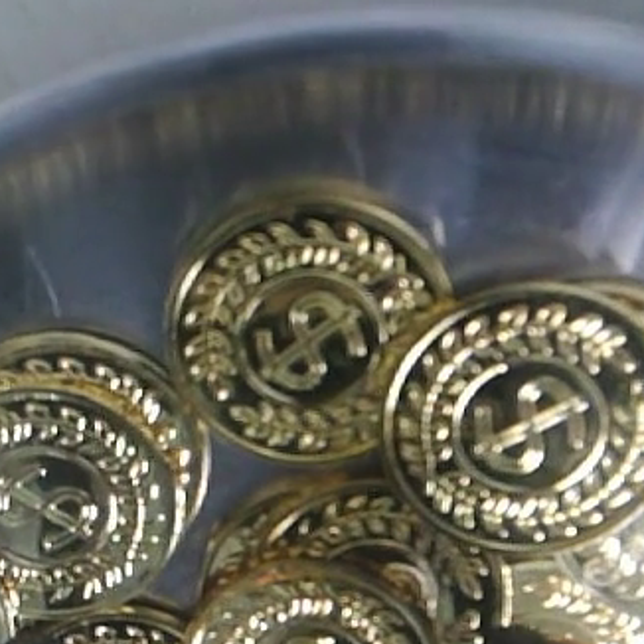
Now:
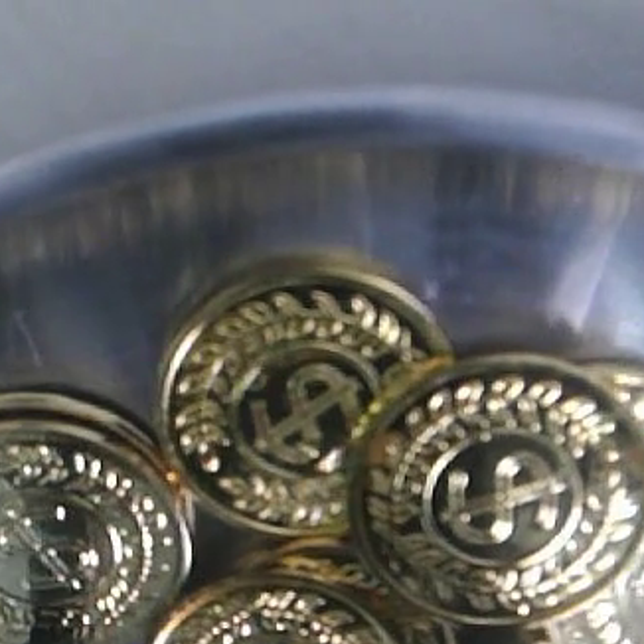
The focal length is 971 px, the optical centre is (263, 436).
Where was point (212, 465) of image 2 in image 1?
[221, 394]
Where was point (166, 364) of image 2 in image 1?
[173, 297]
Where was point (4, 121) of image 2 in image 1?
[10, 63]
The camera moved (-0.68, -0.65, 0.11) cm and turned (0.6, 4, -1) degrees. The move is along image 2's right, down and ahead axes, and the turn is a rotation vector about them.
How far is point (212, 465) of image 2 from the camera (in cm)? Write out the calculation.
Match in image 1: (221, 394)
Lens distortion: small
With the camera's turn undone = (221, 394) rotated by (-0.6, -4, 1) degrees = (153, 403)
Parallax in y = 403 − 465 = -62 px
Pixels from centre = 403 − 436 = -33 px
Depth = (focal length × move down − pixels from centre × move ahead) ÷ parallax = (971 × (-0.65) − (-33) × 0.11) ÷ (-62) = (-631.15 − (-3.63)) ÷ (-62) = -627.52 ÷ (-62) = 10.1 cm
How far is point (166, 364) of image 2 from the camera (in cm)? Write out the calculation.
Match in image 1: (173, 297)
Lens distortion: small
With the camera's turn undone = (173, 297) rotated by (-0.6, -4, 1) degrees = (107, 304)
Parallax in y = 304 − 364 = -60 px
Pixels from centre = 304 − 436 = -132 px
Depth = (focal length × move down − pixels from centre × move ahead) ÷ parallax = (971 × (-0.65) − (-132) × 0.11) ÷ (-60) = (-631.15 − (-14.52)) ÷ (-60) = -616.63 ÷ (-60) = 10.3 cm
